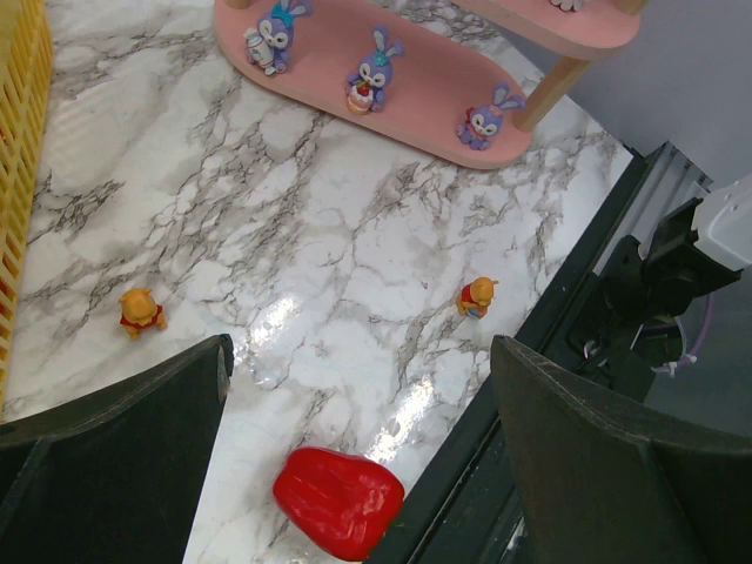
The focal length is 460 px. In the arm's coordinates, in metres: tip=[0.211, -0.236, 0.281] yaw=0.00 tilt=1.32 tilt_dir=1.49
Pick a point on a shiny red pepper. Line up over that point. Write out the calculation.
Shiny red pepper: at (341, 498)
Spot straight below the gripper: (273, 437)
Offset right in the picture: about 0.046 m
Offset up in the picture: about -0.047 m
Picture right, in the arm's axes = (cos(yaw), sin(yaw)) = (cos(0.00), sin(0.00)) = (1.000, 0.000)
Picture up, in the arm's axes = (-sin(yaw), cos(yaw)) = (0.000, 1.000)
Move = offset right * picture right + offset up * picture up = 0.046 * (1.000, 0.000) + (-0.047) * (0.000, 1.000) = (0.046, -0.047) m
New position = tip + move = (0.211, -0.236) + (0.046, -0.047) = (0.257, -0.283) m
Distance to move = sqrt(0.046^2 + (-0.047)^2) = 0.066 m
Lined up before the move (within 0.02 m)? 0.066 >= 0.02, so no
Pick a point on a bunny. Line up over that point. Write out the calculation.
Bunny: at (484, 122)
Spot straight below the gripper: (273, 437)
Offset right in the picture: about 0.186 m
Offset up in the picture: about 0.322 m
Picture right, in the arm's axes = (cos(yaw), sin(yaw)) = (cos(0.00), sin(0.00)) = (1.000, 0.000)
Picture up, in the arm's axes = (-sin(yaw), cos(yaw)) = (0.000, 1.000)
Move = offset right * picture right + offset up * picture up = 0.186 * (1.000, 0.000) + 0.322 * (0.000, 1.000) = (0.186, 0.322) m
New position = tip + move = (0.211, -0.236) + (0.186, 0.322) = (0.397, 0.086) m
Distance to move = sqrt(0.186^2 + 0.322^2) = 0.372 m
Lined up before the move (within 0.02 m)? 0.372 >= 0.02, so no
